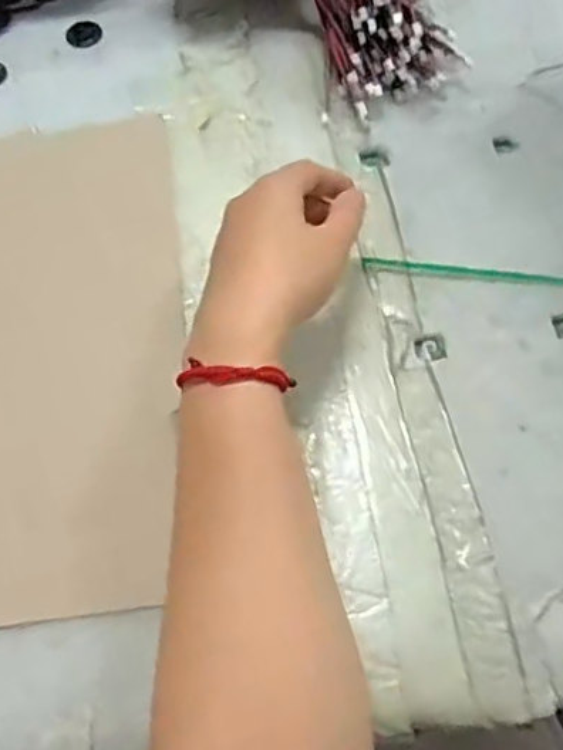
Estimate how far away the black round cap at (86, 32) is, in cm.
57.7
